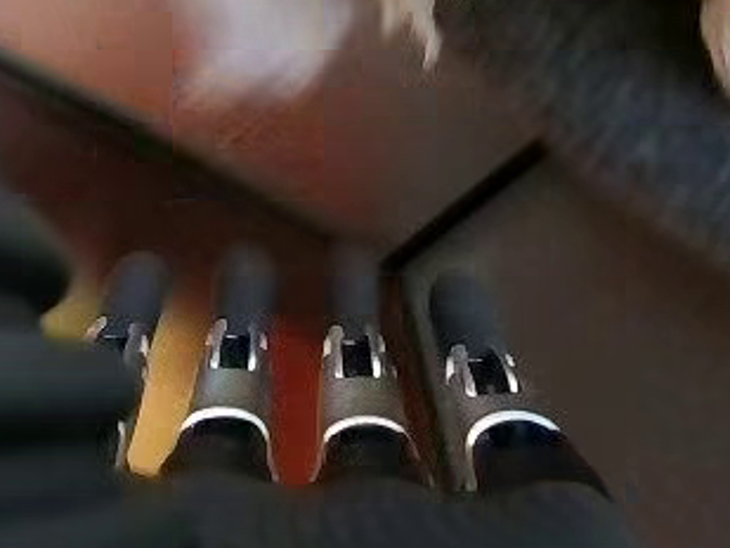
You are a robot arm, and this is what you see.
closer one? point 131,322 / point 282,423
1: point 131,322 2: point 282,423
1: point 131,322
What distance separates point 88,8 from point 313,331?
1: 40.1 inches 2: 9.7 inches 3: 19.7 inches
3: 19.7 inches
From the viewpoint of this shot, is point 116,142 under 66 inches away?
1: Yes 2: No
1: Yes
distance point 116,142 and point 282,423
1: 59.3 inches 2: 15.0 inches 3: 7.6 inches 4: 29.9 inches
2: 15.0 inches
